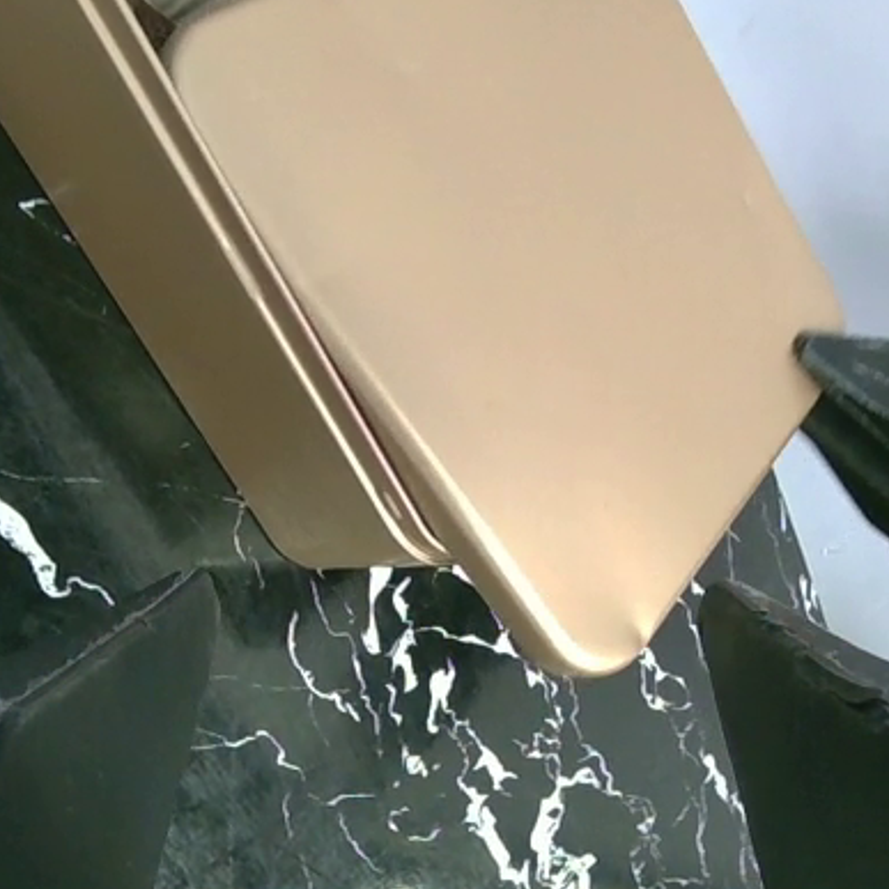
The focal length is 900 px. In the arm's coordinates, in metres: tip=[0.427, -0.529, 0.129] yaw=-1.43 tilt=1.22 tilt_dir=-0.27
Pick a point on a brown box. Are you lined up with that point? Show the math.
Brown box: at (433, 217)
Where the gripper would land if lowered vertically: (132, 617)
Error right in the image ≈ 0.031 m
Error up in the image ≈ 0.095 m
Image right, in the arm's axes = (cos(yaw), sin(yaw)) = (cos(-1.43), sin(-1.43)) = (0.140, -0.990)
Image up, in the arm's axes = (-sin(yaw), cos(yaw)) = (0.990, 0.140)
Move = error right × image right + error up × image up = 0.031 × (0.140, -0.990) + 0.095 × (0.990, 0.140) = (0.098, -0.017) m
New position = tip + move = (0.427, -0.529) + (0.098, -0.017) = (0.525, -0.546) m
Distance to move = √(0.098² + (-0.017)²) = 0.099 m
Lined up (within 0.02 m)? 0.099 ≥ 0.02, so no
